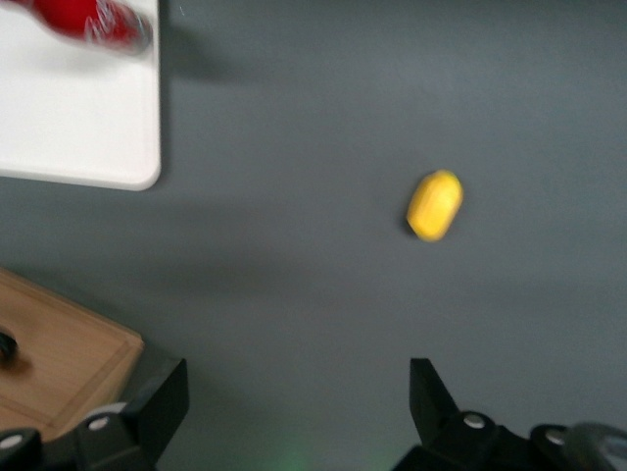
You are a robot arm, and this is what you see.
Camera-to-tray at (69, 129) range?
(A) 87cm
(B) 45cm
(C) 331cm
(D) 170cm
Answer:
B
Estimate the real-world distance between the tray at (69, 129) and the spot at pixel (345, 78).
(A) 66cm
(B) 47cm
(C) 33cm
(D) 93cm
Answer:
C
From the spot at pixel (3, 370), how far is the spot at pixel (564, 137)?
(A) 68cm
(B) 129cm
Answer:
A
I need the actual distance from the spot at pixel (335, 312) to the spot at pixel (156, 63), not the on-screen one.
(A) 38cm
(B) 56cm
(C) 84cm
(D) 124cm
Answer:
A
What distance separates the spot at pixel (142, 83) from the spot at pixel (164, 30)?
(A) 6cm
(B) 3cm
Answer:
A
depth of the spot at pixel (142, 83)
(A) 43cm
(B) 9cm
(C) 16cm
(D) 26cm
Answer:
A
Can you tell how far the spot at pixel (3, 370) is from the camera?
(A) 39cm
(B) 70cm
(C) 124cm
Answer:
A
